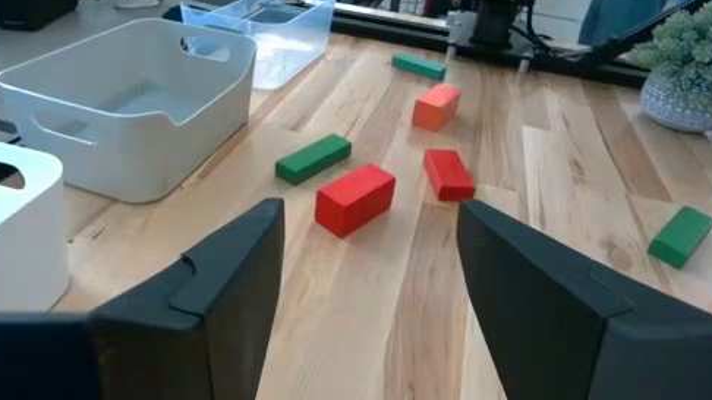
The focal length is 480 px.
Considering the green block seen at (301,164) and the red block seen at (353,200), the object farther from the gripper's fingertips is the green block.
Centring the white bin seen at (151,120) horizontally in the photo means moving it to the right.
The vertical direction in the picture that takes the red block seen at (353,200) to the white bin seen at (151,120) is up.
